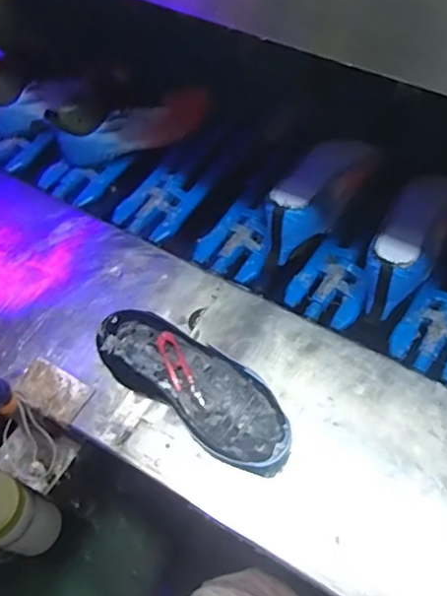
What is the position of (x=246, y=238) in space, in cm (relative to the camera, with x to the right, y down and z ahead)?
(3.2, -7.9, 74.9)

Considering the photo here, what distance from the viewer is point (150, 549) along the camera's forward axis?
121.5 centimetres

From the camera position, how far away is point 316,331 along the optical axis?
62.5 cm

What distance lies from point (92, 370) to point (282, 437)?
0.768ft

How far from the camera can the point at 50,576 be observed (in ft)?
3.929

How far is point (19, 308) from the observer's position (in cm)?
70.6

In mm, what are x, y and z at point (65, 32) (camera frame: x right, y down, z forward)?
(-226, -383, 834)

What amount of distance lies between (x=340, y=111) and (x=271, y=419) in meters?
0.483

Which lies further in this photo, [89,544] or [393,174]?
[89,544]

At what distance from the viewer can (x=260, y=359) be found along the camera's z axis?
0.617m

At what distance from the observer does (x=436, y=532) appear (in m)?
0.498

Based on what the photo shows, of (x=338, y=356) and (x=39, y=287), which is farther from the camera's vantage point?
(x=39, y=287)

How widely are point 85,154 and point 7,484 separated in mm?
472

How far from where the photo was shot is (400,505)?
1.695 feet

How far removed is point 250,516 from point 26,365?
31.3 cm

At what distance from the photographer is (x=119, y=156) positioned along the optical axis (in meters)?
0.864

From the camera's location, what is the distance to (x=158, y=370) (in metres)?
0.605

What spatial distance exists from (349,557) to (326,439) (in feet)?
0.372

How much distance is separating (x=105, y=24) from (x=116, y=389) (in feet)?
1.822

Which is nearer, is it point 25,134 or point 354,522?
point 354,522

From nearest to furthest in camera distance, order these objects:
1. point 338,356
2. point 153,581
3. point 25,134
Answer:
point 338,356
point 25,134
point 153,581

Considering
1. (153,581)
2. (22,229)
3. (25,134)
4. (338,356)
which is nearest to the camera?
(338,356)

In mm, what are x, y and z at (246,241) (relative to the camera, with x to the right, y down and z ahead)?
(32, -75, 747)
